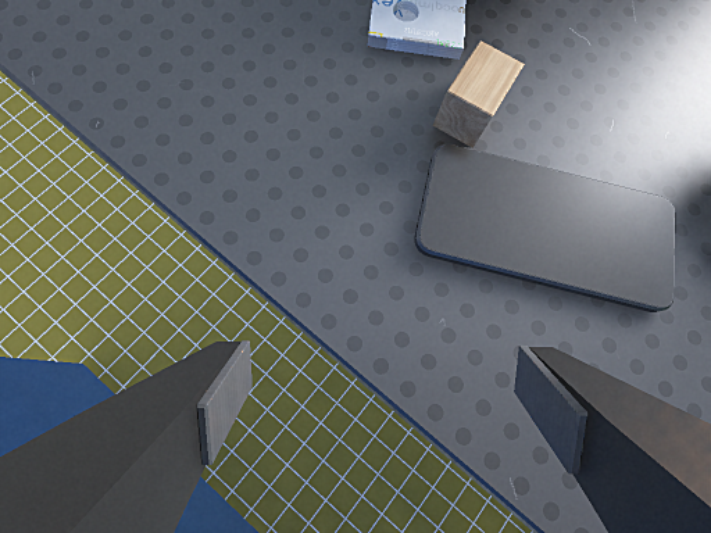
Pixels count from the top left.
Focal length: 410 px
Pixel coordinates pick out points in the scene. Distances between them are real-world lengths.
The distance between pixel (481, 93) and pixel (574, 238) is 9.7 cm.
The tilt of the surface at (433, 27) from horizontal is 0°.
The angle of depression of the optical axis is 74°.
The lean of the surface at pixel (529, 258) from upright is 90°.
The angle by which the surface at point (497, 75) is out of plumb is 90°.
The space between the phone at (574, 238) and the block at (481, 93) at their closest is 0.5 cm.
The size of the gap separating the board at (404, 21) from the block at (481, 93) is 1.6 cm.
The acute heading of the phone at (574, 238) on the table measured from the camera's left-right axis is 13°.
